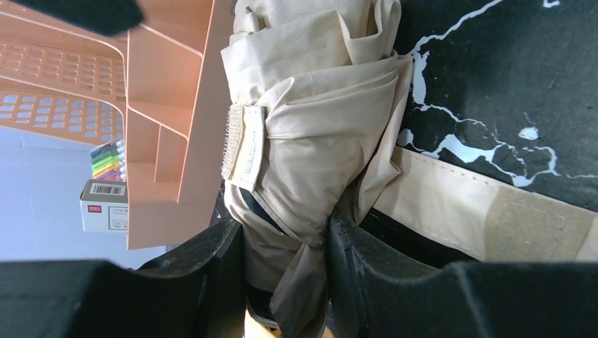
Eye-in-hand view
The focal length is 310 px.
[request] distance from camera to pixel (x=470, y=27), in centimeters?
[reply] 10.0 centimeters.
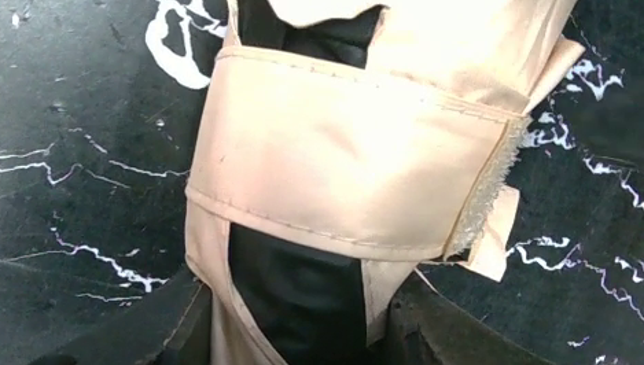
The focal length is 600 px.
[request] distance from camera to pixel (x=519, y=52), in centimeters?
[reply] 9.9 centimeters.
